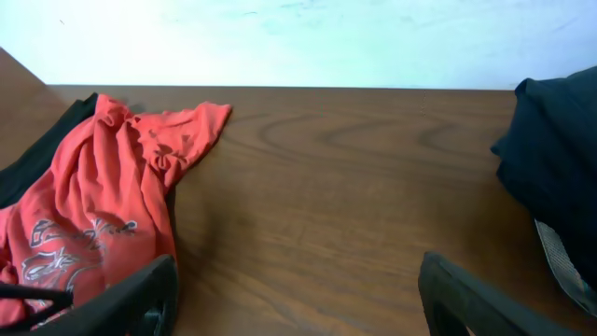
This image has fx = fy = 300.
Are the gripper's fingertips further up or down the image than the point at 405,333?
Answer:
up
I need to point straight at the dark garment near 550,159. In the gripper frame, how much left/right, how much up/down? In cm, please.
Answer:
right: 21.2 and down: 2.7
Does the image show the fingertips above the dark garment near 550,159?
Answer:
no
